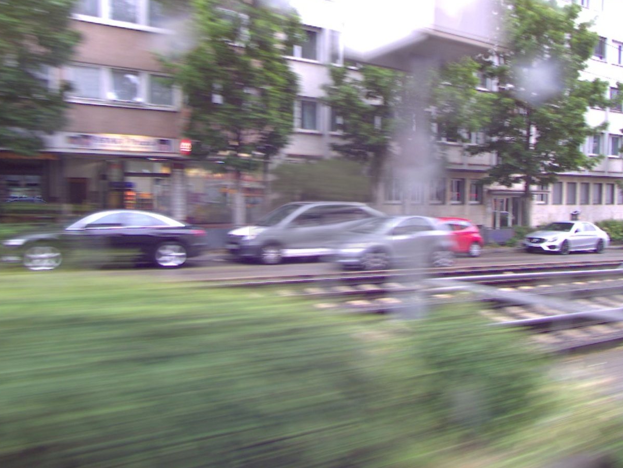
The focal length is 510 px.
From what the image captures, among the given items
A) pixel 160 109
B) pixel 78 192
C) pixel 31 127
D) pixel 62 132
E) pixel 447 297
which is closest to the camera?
pixel 447 297

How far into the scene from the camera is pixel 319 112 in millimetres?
23279

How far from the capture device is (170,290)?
8.93 m

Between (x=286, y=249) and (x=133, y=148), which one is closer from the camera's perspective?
(x=286, y=249)

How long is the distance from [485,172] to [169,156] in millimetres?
14410

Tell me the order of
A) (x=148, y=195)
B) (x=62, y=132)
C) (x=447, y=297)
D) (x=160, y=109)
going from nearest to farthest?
(x=447, y=297), (x=62, y=132), (x=160, y=109), (x=148, y=195)

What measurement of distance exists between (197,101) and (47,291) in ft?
36.8

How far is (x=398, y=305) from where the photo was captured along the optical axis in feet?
25.1

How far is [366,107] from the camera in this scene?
740 inches

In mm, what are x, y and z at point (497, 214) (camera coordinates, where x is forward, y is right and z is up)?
(30975, 11373, 1157)

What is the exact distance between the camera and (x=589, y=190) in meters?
34.9

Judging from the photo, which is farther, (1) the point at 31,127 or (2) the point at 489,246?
(2) the point at 489,246

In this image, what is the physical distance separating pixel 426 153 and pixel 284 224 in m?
11.7

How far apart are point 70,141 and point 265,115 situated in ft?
24.6

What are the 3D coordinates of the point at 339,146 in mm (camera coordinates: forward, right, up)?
(20866, 1164, 3432)

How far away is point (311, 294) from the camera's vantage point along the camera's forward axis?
866 cm

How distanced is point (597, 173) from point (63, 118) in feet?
112

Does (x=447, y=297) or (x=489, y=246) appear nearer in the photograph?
(x=447, y=297)

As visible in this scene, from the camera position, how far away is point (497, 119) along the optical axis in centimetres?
2527

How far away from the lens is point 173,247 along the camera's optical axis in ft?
44.8

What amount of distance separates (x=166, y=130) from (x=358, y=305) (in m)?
14.8

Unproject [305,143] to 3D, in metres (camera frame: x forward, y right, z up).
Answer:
(22.96, -0.27, 3.94)

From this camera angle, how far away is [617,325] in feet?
24.1
